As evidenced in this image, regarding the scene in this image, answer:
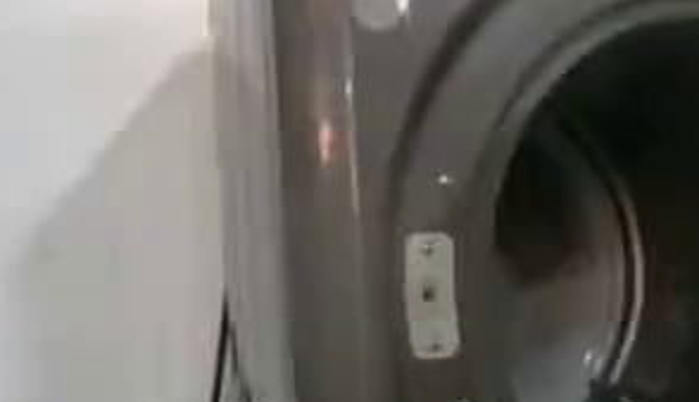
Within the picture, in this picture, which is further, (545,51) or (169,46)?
(169,46)

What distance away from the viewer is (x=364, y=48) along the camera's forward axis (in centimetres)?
53.0

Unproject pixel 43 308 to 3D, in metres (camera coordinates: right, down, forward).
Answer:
(-0.449, 0.159, 1.192)

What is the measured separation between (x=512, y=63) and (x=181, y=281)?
80.8cm

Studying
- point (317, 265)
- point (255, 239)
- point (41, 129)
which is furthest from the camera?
point (41, 129)

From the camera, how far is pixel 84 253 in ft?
4.000

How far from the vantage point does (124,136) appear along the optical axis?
4.151 feet

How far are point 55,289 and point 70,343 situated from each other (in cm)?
8.4

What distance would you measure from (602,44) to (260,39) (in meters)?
0.257

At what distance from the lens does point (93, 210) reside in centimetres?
123.4

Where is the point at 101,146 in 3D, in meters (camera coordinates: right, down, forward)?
(-0.381, -0.083, 1.254)

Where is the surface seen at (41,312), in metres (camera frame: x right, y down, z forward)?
(-0.451, 0.166, 1.190)

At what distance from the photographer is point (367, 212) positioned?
0.522 metres

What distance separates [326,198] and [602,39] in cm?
24.5

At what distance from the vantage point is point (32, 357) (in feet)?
3.853

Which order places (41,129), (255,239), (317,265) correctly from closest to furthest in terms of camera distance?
(317,265) < (255,239) < (41,129)

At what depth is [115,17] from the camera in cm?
129.4

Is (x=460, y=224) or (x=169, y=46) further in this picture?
(x=169, y=46)

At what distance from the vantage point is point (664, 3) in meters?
0.598

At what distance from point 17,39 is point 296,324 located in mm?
926

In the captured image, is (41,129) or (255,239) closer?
(255,239)

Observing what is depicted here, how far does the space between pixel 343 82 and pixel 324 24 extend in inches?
1.61

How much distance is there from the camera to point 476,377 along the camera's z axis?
0.525 meters
